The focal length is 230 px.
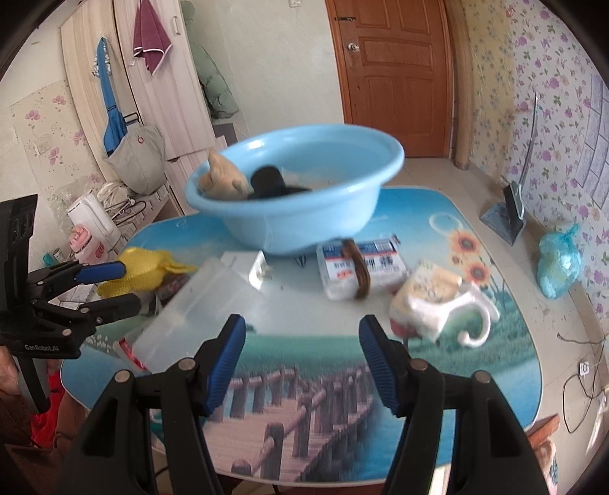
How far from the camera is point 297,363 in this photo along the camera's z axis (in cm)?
17.0

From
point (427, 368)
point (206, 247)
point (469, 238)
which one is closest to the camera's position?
point (427, 368)

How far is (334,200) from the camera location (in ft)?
0.534

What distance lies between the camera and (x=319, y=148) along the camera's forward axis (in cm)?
33.3

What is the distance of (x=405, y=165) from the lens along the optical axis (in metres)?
1.522

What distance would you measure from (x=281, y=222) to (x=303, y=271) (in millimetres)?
65

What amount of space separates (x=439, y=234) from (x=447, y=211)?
61mm

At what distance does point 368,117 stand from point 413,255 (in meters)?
1.557

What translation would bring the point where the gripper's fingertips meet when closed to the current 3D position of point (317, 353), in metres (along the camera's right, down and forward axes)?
(0.012, 0.039, 0.044)

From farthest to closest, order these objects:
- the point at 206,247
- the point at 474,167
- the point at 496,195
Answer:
1. the point at 474,167
2. the point at 496,195
3. the point at 206,247

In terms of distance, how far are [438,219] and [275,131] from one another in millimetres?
277

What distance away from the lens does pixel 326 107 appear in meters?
1.355

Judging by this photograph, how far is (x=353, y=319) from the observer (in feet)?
0.624

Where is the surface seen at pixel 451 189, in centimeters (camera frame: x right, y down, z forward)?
(97.2, -44.0, 123.9)

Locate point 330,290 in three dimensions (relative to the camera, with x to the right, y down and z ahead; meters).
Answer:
(0.024, 0.027, 0.190)

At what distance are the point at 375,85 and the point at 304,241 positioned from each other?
62.87 inches

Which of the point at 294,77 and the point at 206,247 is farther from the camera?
the point at 294,77

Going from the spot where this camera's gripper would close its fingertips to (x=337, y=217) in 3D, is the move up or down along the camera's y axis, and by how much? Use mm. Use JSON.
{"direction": "up", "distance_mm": 72}

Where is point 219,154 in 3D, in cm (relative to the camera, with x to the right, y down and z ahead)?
(-9.1, -11.3, 22.9)

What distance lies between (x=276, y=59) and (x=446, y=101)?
1.257 meters

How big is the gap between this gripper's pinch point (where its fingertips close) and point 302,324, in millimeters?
69

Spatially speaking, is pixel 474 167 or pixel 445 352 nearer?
pixel 445 352

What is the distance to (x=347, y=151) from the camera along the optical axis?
30.9cm

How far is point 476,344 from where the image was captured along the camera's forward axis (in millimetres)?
141

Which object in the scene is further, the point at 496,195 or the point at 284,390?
the point at 496,195

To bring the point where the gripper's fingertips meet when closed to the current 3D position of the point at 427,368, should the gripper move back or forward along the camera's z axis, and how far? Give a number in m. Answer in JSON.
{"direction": "back", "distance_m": 0.063}

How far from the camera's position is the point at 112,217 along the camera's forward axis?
29.67 inches
